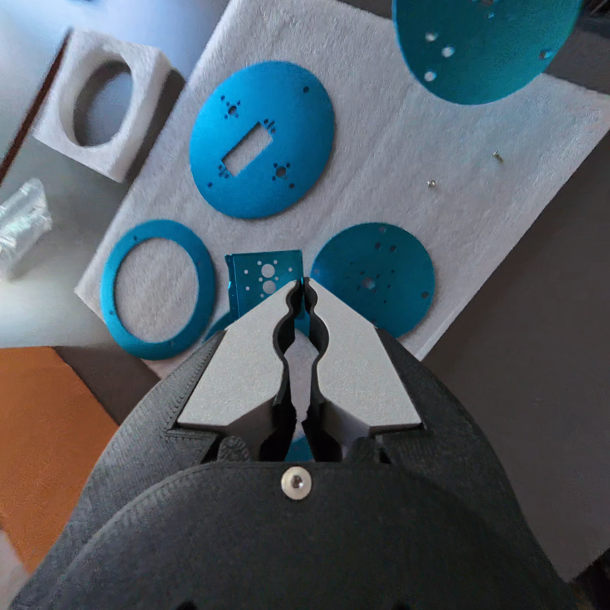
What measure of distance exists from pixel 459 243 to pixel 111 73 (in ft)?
1.140

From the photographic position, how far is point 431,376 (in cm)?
7.7

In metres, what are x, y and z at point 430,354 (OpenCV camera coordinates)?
(0.080, 0.031, 0.162)

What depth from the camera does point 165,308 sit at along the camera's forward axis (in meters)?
0.216

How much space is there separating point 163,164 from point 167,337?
14.9cm

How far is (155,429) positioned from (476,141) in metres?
0.213

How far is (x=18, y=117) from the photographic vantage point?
28.5 centimetres

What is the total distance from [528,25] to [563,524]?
0.813 feet

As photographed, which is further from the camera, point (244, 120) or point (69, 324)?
point (69, 324)

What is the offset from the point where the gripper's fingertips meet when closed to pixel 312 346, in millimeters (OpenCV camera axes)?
(6, 44, 27)

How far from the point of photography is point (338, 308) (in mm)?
108

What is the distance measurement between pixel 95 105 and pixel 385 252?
31.7 centimetres

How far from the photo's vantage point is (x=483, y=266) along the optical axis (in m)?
0.153

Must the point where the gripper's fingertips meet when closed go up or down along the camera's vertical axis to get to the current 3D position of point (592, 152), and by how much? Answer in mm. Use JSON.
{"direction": "up", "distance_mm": 70}

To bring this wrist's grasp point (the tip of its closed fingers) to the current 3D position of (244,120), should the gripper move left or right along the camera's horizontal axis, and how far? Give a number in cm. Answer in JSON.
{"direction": "left", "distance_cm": 4.7}

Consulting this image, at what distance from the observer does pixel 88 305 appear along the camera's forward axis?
0.242m

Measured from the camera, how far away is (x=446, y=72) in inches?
4.59

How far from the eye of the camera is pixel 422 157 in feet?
0.538

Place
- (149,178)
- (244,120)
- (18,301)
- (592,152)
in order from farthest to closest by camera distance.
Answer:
(18,301) → (149,178) → (244,120) → (592,152)

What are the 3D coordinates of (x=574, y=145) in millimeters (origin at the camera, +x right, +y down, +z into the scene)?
(150, -89, 142)

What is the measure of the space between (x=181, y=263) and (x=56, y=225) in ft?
0.537

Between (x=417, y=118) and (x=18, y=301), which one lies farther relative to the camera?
(x=18, y=301)

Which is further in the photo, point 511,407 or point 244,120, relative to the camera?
point 244,120

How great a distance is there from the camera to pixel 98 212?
0.804ft

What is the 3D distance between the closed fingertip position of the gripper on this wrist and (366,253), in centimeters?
4.9

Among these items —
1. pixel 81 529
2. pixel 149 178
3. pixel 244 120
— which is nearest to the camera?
pixel 81 529

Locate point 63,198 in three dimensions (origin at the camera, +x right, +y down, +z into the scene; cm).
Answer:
(-24.4, -10.8, 25.9)
